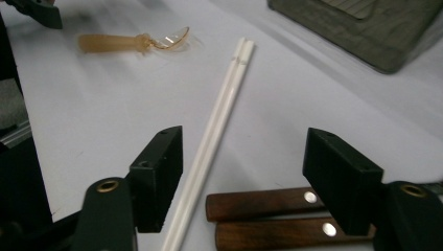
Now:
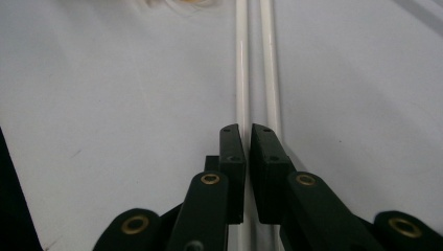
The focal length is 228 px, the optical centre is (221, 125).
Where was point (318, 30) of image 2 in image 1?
[244, 70]
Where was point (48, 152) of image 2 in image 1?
[62, 153]
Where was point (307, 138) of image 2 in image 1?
[230, 135]
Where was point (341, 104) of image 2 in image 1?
[254, 113]
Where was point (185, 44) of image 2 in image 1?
[158, 83]
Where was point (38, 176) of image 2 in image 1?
[53, 168]
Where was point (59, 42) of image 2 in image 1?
[77, 86]
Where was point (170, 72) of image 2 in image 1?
[147, 100]
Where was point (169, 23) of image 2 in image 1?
[150, 71]
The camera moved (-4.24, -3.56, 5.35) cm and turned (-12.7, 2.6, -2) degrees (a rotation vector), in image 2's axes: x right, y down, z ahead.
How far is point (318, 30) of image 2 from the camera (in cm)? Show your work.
Match in image 1: (244, 70)
Lens distortion: small
With the camera's turn undone = (244, 70) rotated by (12.7, -2.6, 2) degrees = (238, 14)
Shift in x = 238 - 318 = -80 px
Pixels from centre = 238 - 221 = 17 px
Depth = (focal length × move right - pixels from centre × move ahead) / shift = (228 × (-4.24) - 17 × 5.35) / (-80) = (-966.72 - 90.95) / (-80) = -1057.67 / (-80) = 13.2 cm
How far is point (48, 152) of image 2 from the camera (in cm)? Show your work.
Match in image 1: (62, 153)
Lens distortion: small
With the camera's turn undone = (62, 153) rotated by (12.7, -2.6, 2) degrees = (46, 96)
Shift in y = 96 - 152 = -56 px
Pixels from centre = 96 - 125 = -29 px
Depth = (focal length × move down - pixels from centre × move ahead) / shift = (228 × (-3.56) - (-29) × 5.35) / (-56) = (-811.68 - (-155.15)) / (-56) = -656.53 / (-56) = 11.7 cm
